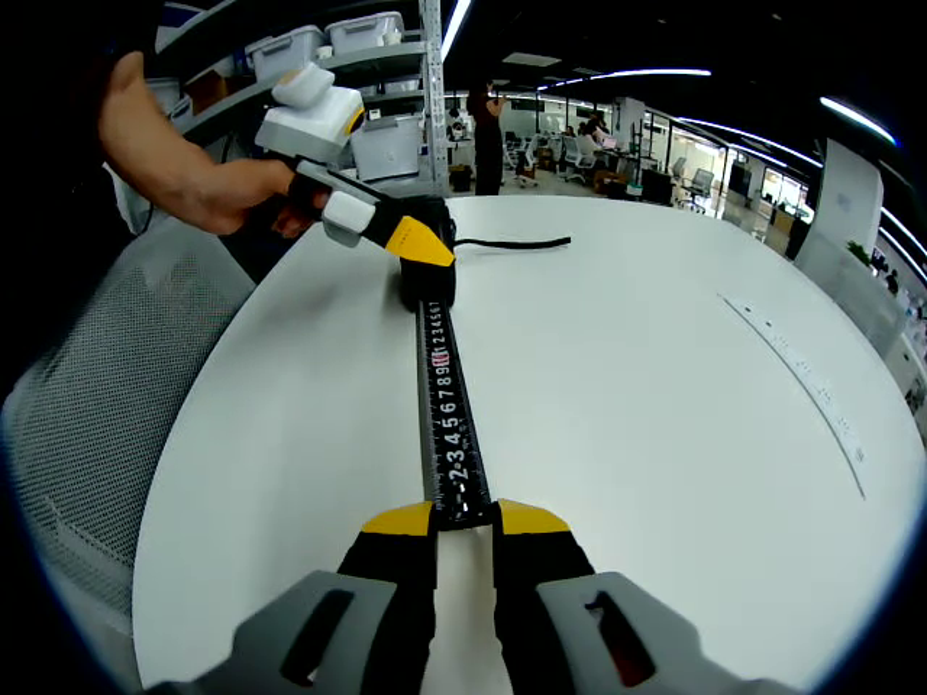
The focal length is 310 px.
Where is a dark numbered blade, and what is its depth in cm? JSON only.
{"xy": [455, 478], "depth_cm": 12.3}
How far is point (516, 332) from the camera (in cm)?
22.8
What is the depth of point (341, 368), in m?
0.207
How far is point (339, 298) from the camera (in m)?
0.281
